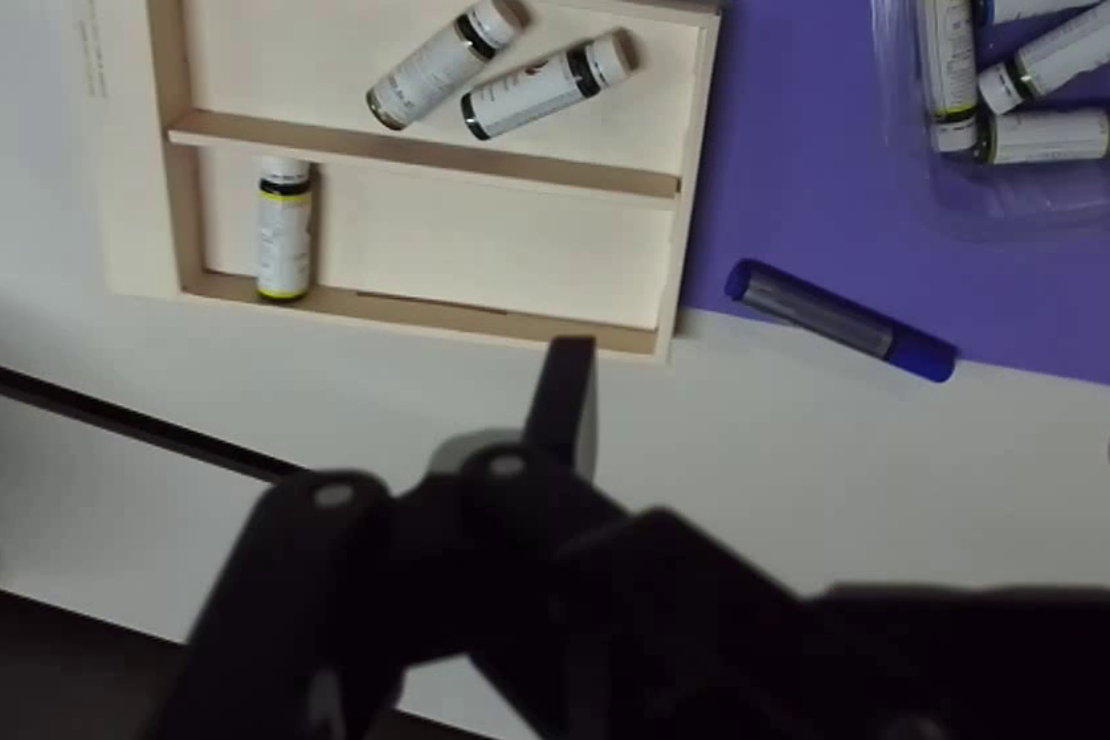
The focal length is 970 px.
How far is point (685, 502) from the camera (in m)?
0.574
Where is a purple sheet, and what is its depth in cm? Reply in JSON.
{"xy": [807, 52], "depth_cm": 45.5}
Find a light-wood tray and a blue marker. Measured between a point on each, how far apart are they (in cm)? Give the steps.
Light-wood tray: at (113, 117), depth ≈ 45.3 cm
Blue marker: at (821, 311), depth ≈ 49.6 cm
Offset in the image plane ≈ 34.9 cm
Depth offset = 49.6 - 45.3 = 4.3 cm
Distance = sqrt(offset in the image plane^2 + depth offset^2) = sqrt(34.9^2 + 4.3^2) = 35.2 cm
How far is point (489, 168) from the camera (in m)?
0.470
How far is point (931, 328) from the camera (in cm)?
51.6
